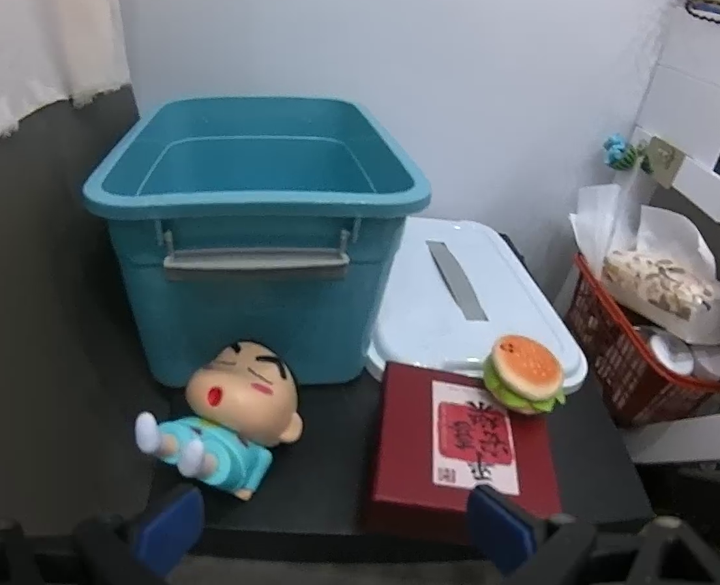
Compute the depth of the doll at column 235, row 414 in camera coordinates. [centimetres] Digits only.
24.3
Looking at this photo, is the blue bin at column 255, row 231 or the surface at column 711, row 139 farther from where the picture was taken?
surface at column 711, row 139
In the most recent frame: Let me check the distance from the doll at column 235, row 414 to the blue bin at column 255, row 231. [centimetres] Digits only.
9.7
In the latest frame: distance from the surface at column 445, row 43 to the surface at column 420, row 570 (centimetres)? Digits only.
50.7
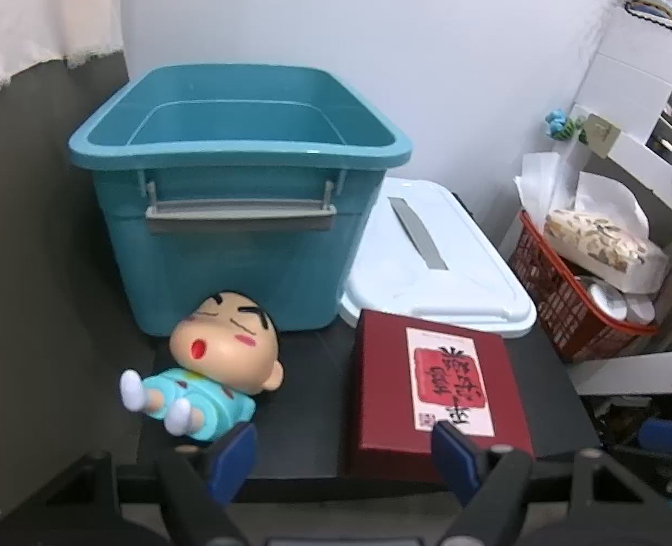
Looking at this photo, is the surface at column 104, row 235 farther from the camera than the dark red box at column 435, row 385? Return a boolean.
True
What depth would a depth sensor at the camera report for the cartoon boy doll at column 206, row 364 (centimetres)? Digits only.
20.1
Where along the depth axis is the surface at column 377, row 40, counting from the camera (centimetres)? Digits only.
43.7
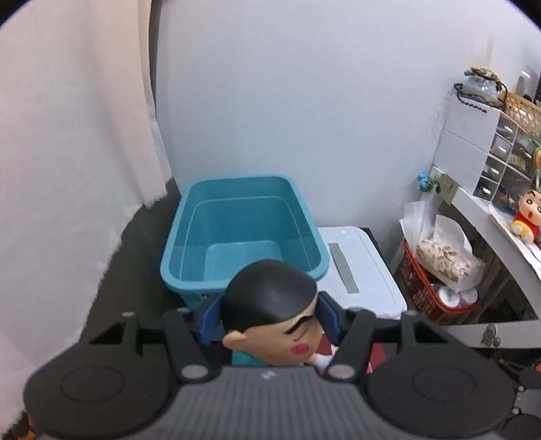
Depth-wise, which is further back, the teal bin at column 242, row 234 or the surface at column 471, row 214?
teal bin at column 242, row 234
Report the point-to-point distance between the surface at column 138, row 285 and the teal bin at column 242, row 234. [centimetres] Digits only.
29.1
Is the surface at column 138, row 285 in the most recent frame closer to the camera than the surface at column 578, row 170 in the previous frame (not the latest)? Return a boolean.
True
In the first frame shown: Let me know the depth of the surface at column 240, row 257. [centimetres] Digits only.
24.9
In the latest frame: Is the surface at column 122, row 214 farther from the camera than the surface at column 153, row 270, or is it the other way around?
surface at column 153, row 270
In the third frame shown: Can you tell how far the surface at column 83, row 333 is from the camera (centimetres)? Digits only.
14.7
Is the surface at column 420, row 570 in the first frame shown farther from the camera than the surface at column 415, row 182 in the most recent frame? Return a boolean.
False
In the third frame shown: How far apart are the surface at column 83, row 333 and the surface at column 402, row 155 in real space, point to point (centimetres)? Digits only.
62.3
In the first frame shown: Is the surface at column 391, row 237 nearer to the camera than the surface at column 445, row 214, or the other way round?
surface at column 391, row 237
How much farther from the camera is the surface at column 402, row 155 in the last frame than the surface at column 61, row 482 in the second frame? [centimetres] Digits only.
41.6
